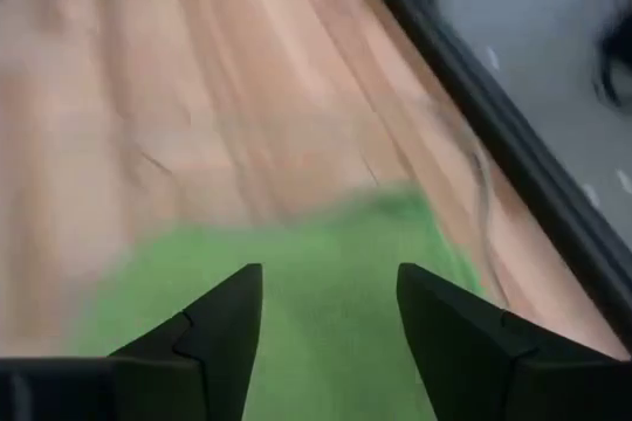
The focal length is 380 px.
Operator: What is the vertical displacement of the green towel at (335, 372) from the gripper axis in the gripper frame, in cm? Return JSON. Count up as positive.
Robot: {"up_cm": -9.3}
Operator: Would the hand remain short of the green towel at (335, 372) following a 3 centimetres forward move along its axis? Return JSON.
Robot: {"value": true}
